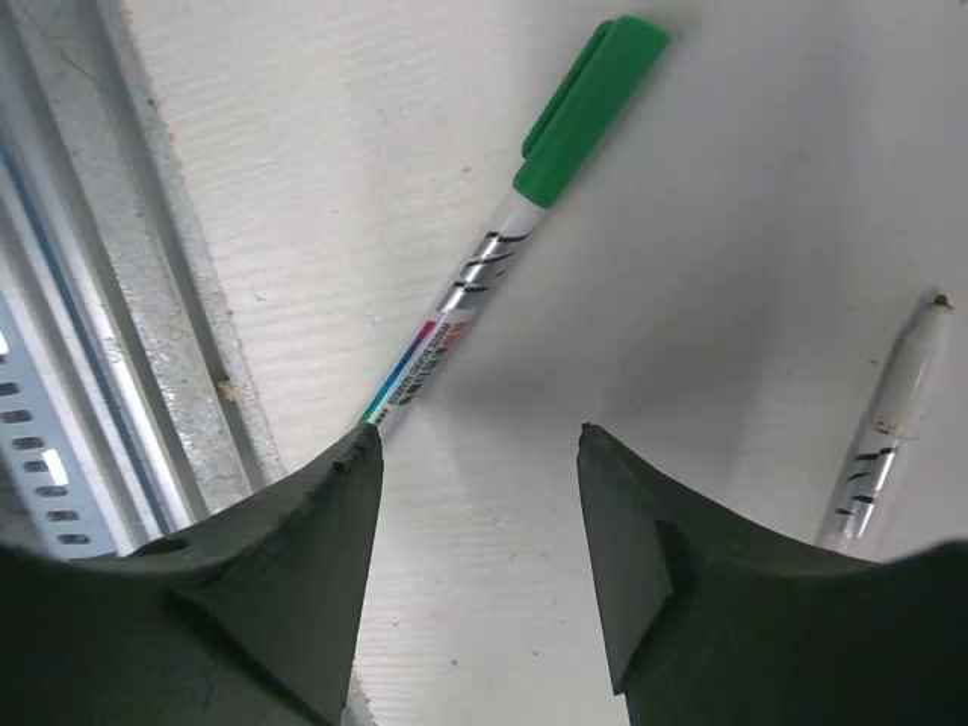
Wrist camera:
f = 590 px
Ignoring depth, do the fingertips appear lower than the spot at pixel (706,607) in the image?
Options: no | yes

no

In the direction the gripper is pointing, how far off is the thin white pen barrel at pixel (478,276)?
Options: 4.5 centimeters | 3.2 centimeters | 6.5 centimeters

3.2 centimeters

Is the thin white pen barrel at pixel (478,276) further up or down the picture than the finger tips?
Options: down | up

up

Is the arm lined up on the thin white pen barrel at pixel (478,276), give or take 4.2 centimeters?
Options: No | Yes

Yes

